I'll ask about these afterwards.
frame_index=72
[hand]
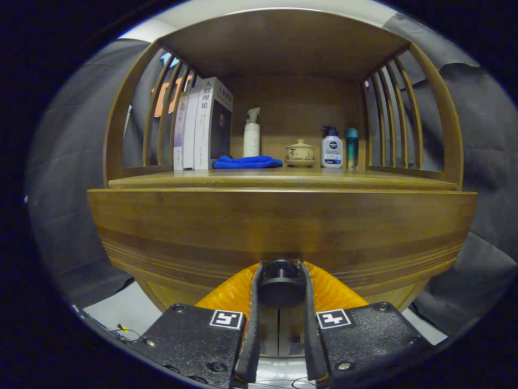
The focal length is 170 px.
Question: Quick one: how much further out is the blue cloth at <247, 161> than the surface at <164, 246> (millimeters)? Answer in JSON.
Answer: {"estimate_mm": 201}

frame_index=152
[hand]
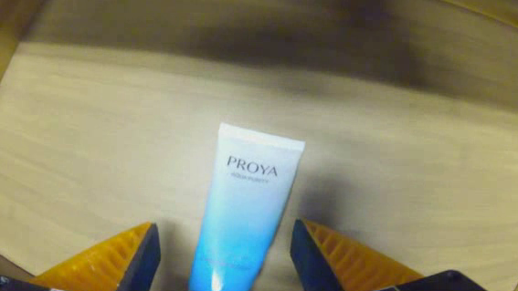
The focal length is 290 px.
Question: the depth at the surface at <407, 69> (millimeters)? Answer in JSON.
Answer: {"estimate_mm": 175}

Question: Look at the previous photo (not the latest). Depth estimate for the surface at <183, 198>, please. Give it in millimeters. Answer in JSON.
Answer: {"estimate_mm": 170}

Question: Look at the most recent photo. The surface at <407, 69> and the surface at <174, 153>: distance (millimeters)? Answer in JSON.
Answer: {"estimate_mm": 164}

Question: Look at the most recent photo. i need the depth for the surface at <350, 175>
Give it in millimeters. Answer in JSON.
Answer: {"estimate_mm": 163}

